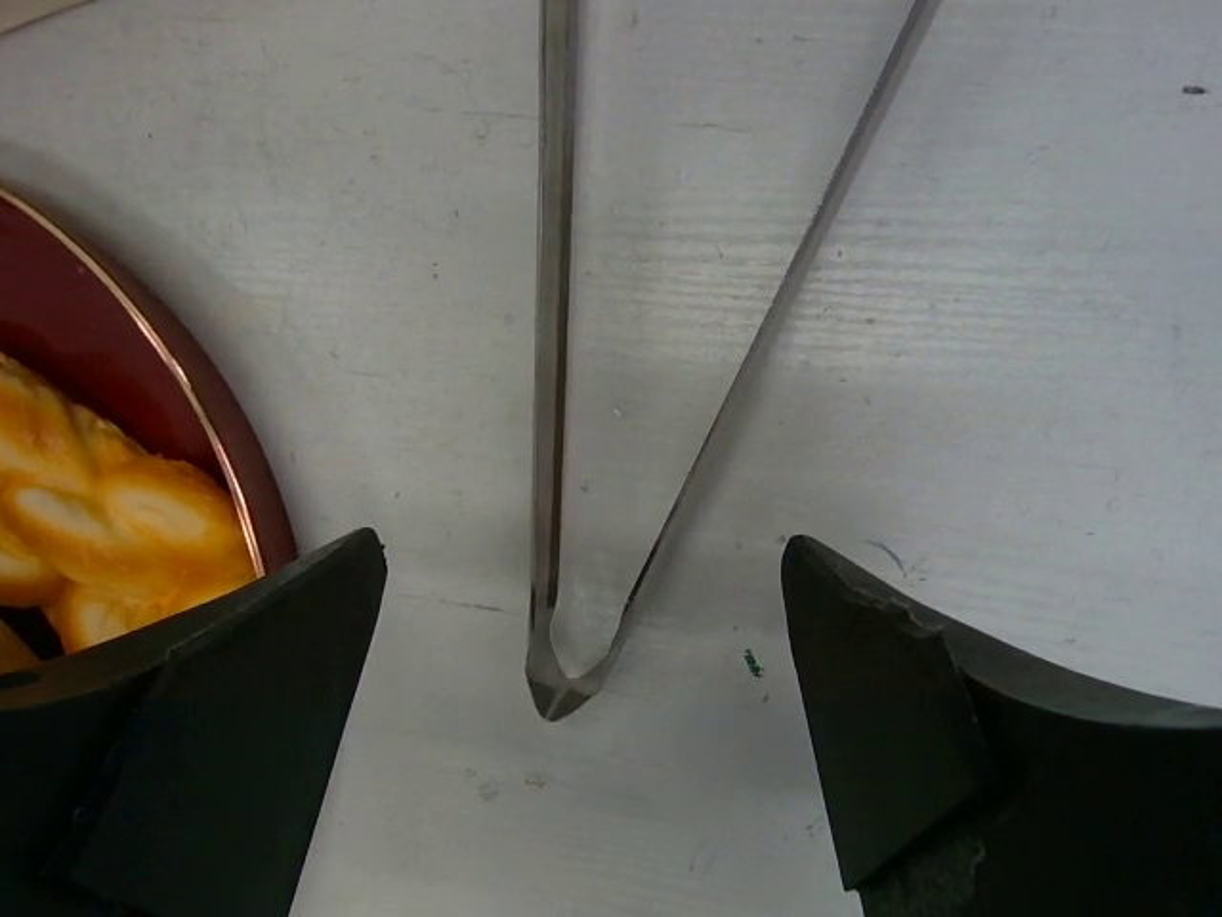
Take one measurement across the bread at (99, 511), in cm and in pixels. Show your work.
True size ≈ 5.3 cm
Edges: (42, 607), (139, 445)
Apparent size = √((139 − 42)² + (607 − 445)²) = 189 px
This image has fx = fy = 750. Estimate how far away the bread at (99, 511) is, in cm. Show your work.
Depth = focal length × true size / apparent size = 750 × 5.3 / 189 = 21.0 cm
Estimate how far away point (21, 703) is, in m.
0.066
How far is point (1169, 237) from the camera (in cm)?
16.7
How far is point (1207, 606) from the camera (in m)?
0.174
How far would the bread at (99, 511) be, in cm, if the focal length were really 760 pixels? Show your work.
Depth = focal length × true size / apparent size = 760 × 5.3 / 189 = 21.3 cm
